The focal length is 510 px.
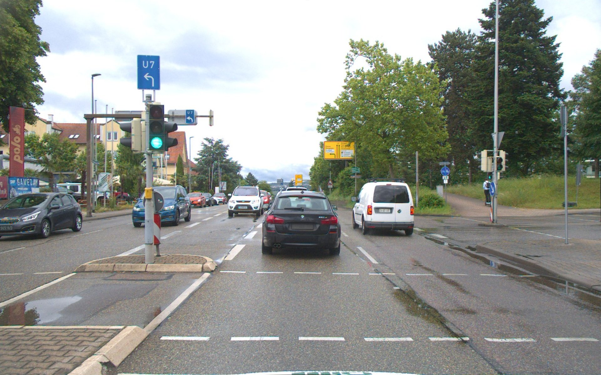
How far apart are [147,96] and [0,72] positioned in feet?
65.8

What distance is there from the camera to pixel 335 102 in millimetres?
43478

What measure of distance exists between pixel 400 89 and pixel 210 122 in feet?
55.4

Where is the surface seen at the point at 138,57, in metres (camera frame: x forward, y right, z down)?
(9.12, -3.01, -2.19)

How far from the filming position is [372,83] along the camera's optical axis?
1731 inches

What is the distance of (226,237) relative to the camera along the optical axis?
1585 centimetres

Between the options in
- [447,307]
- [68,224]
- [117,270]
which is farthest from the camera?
[68,224]

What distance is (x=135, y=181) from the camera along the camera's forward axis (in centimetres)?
5221

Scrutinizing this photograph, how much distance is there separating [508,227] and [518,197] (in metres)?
17.8

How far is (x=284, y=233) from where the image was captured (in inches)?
423

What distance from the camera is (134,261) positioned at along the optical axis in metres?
9.60

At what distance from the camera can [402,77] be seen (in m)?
40.7

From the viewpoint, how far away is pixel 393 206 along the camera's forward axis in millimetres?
16728

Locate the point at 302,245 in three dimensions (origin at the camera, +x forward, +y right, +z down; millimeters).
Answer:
(10692, -55, 1234)

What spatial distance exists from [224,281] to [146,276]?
4.93ft

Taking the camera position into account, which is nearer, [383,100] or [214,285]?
[214,285]

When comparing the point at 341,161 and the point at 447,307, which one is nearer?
the point at 447,307

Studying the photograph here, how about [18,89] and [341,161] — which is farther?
[341,161]

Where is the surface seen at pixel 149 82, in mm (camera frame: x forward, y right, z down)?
(9499, -2926, -1835)

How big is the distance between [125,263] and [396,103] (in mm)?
38228

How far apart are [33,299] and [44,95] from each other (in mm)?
26133

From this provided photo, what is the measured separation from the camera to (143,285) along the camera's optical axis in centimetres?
794

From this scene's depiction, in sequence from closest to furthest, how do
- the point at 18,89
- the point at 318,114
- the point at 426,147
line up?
the point at 18,89 → the point at 426,147 → the point at 318,114
